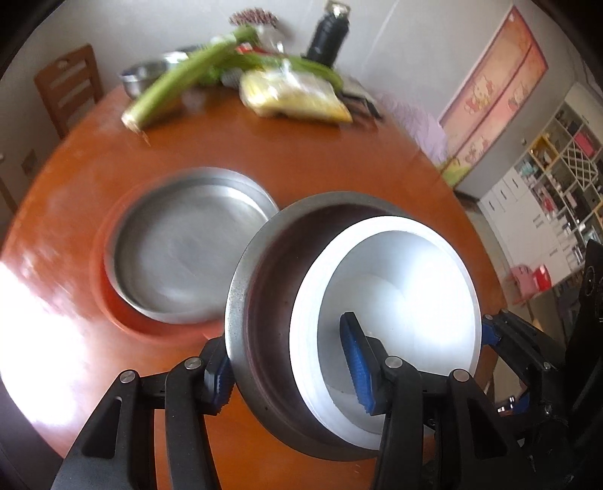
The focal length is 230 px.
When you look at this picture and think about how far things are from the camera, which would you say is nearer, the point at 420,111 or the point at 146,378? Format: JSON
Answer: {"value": "point at 146,378"}
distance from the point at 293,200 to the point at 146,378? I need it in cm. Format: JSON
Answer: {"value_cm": 24.0}
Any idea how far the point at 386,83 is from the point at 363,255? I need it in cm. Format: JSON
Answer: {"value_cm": 141.5}
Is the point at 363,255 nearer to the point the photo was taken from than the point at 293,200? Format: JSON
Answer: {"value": true}
